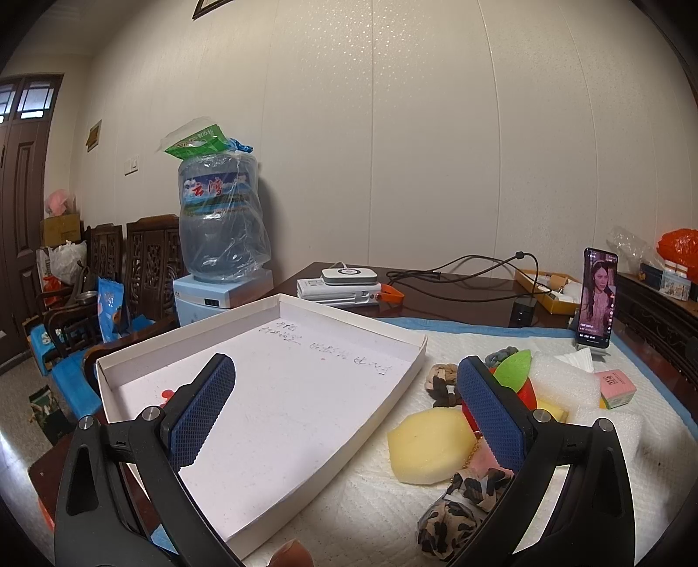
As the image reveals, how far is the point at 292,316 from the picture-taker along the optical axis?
0.414 m

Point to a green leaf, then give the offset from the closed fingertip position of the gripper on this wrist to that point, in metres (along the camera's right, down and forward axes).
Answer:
(516, 371), offset (0.131, 0.031, 0.038)

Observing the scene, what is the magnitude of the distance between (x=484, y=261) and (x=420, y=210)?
249 mm

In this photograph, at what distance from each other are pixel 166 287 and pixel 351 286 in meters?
0.920

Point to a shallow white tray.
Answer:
(418, 349)

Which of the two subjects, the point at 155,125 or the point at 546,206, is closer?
the point at 546,206

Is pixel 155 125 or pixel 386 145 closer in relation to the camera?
pixel 386 145

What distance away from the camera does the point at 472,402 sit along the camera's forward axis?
9.0cm

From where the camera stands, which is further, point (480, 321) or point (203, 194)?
point (203, 194)

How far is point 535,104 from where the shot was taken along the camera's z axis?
0.541 m

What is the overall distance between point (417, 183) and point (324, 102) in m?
0.406

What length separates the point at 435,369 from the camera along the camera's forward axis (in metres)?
0.269

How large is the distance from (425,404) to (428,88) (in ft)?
2.743

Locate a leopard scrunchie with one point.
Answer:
(457,515)

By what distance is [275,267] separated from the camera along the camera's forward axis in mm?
931

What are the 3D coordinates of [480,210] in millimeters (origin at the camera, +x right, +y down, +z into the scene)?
(398, -220, 701)

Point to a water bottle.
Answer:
(220, 214)

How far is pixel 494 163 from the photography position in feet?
2.125

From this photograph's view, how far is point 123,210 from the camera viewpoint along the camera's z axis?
1127 mm

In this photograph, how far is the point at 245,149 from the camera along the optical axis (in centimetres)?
75.9

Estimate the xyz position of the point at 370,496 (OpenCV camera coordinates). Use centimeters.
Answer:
(1.7, 14.7, 14.4)

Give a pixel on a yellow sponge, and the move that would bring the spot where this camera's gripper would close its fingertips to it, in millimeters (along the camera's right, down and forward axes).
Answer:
(429, 445), offset (57, 73, 21)
